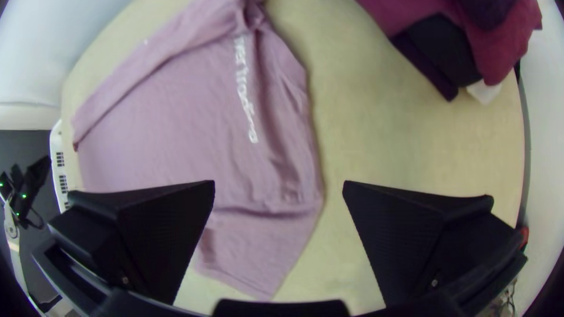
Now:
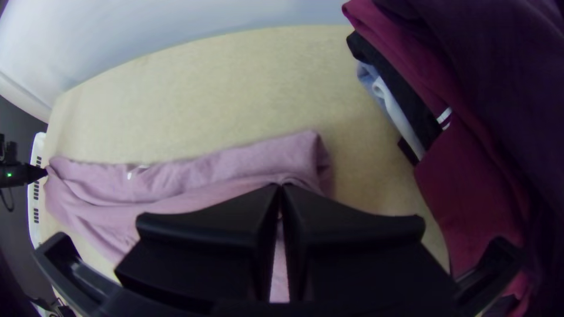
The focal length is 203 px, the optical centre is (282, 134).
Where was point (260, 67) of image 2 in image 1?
out of view
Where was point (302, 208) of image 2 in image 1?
on the gripper
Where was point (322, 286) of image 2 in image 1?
on the gripper
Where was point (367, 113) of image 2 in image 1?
out of view
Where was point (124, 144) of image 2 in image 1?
[139, 43]
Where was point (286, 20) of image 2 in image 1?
out of view
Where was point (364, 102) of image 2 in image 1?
out of view
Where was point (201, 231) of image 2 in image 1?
on the gripper
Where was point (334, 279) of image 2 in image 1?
on the gripper
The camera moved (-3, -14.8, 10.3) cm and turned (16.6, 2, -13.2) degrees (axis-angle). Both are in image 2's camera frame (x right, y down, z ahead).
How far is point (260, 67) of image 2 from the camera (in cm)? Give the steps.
Match in image 1: out of view, so can't triangulate
Depth ≈ 19.4 cm
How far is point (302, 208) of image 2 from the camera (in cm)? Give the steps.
Match in image 1: it moves with the camera, so can't triangulate
Depth ≈ 6.2 cm
